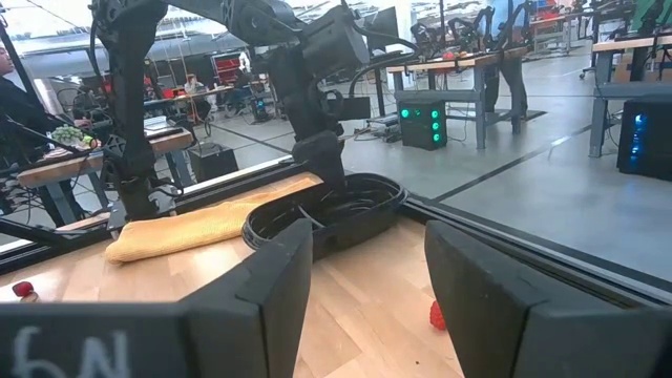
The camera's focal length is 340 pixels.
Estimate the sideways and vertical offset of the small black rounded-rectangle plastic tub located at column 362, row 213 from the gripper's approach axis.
0.025 m to the right and 0.132 m down
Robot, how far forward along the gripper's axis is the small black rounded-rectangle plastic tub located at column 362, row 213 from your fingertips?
0.307 m
